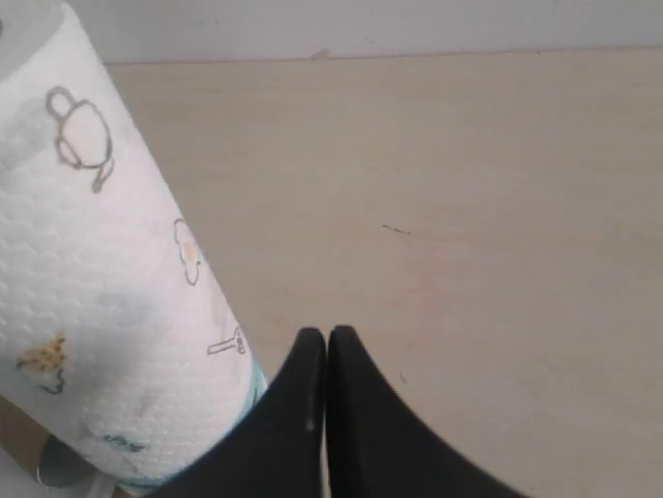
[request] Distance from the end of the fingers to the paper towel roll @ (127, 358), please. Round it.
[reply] 3 inches
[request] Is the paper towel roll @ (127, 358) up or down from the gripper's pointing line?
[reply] down
